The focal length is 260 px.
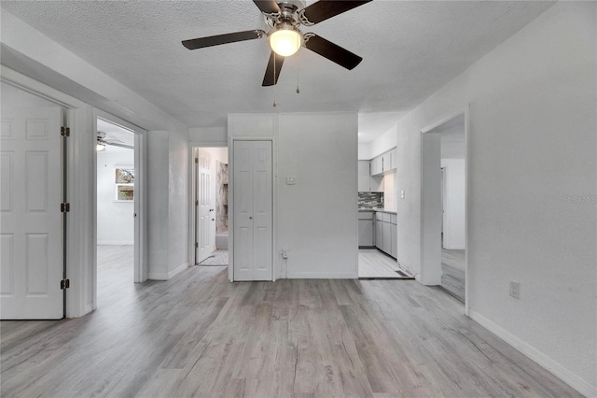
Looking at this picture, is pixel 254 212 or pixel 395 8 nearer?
pixel 395 8

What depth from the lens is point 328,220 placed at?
12.4ft

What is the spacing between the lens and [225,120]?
4133mm

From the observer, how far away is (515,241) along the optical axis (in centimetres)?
204

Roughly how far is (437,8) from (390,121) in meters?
2.78

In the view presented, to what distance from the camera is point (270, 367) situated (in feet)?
5.93

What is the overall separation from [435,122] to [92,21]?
3.39 meters

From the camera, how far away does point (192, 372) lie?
176 cm

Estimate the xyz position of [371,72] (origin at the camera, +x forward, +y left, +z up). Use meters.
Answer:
(2.59, -0.73, 1.26)

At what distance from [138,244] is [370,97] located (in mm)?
3771

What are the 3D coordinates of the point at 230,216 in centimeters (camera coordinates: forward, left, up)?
(371, 96, -25)

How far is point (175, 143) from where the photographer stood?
4074 mm

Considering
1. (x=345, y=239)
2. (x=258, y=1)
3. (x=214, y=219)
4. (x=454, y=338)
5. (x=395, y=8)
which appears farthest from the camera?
(x=214, y=219)

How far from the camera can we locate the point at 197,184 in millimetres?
4625

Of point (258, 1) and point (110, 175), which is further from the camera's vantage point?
point (110, 175)

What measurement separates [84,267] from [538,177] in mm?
4093

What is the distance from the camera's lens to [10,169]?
2.48 m

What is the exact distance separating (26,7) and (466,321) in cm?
420

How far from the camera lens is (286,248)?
379 cm

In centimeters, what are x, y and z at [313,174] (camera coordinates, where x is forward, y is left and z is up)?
(378, -22, 36)

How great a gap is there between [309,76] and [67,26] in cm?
193

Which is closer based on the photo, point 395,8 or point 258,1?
point 258,1

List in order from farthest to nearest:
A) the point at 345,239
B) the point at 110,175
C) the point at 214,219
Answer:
the point at 110,175
the point at 214,219
the point at 345,239
